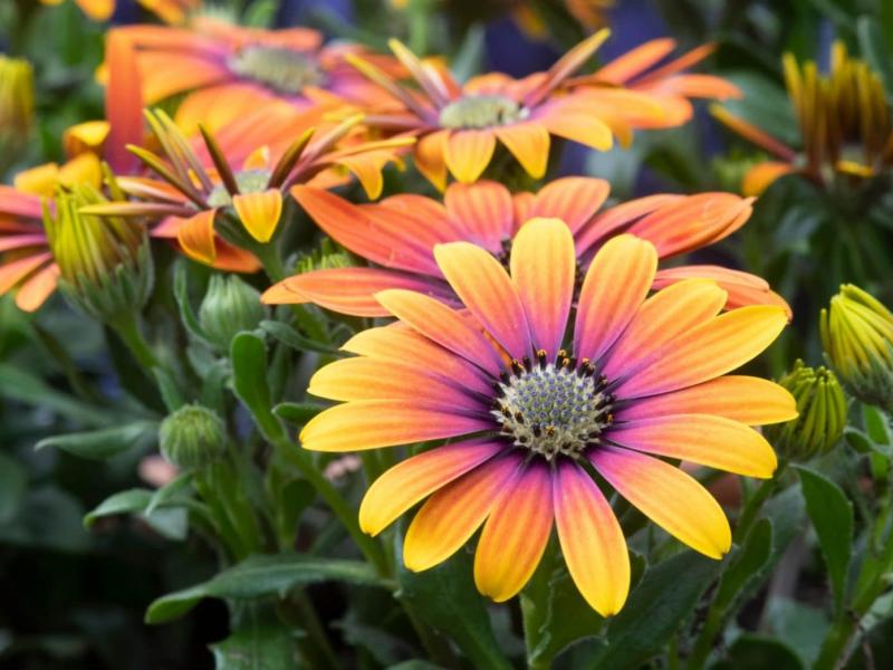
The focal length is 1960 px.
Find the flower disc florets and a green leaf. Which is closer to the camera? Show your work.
Flower disc florets: pixel (553, 405), depth ≈ 24.9 cm
Green leaf: pixel (261, 581), depth ≈ 27.6 cm
Compare the depths: 24.9 < 27.6
Answer: flower disc florets
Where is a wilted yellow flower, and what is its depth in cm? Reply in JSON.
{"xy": [832, 124], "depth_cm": 33.7}
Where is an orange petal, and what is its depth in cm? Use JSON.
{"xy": [384, 427], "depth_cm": 23.1}
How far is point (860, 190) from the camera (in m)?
0.343
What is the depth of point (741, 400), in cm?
23.5
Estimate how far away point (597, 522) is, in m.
0.229
